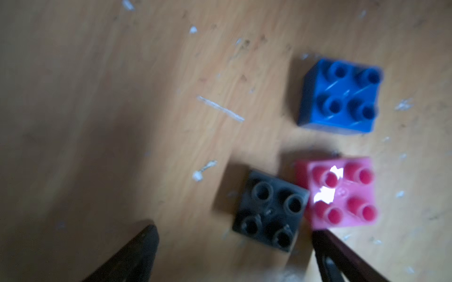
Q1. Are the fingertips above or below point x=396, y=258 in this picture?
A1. above

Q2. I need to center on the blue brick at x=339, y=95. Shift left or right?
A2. right

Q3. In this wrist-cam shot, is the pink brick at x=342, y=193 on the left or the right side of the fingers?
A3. right

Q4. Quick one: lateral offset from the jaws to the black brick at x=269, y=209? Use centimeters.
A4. 1.9 cm right

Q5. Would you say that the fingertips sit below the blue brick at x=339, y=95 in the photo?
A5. yes

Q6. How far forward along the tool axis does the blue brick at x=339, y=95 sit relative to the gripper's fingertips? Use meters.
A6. 0.019 m

